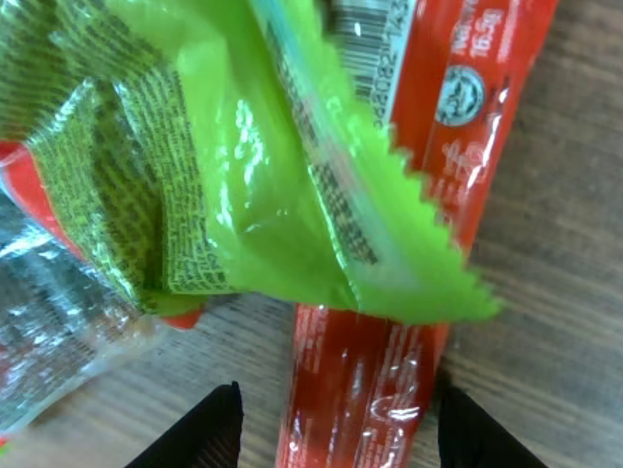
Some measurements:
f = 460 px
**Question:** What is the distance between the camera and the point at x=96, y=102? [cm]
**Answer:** I'd estimate 7.1 centimetres.

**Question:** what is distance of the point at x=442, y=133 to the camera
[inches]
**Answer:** I'd estimate 2.7 inches.

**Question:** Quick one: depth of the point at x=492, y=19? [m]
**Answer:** About 0.063 metres.

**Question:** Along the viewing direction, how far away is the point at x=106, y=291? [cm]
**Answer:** Its depth is about 9.3 centimetres.

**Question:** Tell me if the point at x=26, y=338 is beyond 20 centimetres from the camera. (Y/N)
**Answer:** N

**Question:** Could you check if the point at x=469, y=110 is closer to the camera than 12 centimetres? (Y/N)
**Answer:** Y

